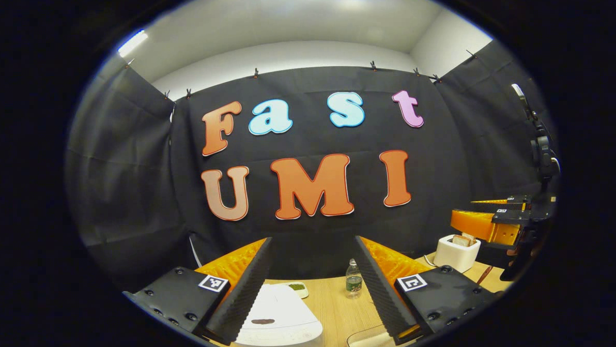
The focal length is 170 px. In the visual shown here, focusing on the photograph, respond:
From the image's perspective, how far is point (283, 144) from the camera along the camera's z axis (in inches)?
30.36

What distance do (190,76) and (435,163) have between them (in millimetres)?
1990

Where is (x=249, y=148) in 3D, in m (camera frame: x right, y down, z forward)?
(-0.297, -0.143, 0.798)

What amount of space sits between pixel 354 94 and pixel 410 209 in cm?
70.5

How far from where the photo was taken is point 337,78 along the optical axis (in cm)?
78.1

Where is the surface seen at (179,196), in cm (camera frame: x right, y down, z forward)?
(-86.3, 17.1, 84.9)

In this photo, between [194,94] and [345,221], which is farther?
[194,94]

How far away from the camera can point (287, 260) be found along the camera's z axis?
0.68 m

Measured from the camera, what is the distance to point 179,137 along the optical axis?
890 mm

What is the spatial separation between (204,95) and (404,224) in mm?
1548

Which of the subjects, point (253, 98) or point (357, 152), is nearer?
point (357, 152)

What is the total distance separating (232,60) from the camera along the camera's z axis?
100.2 cm

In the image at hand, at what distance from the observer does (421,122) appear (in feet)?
2.28

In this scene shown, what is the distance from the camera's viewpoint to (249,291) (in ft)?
0.24

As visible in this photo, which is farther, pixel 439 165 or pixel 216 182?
pixel 216 182

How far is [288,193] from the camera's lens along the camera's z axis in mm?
722

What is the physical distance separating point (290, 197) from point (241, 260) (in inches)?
24.49

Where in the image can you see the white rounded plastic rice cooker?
(282, 316)
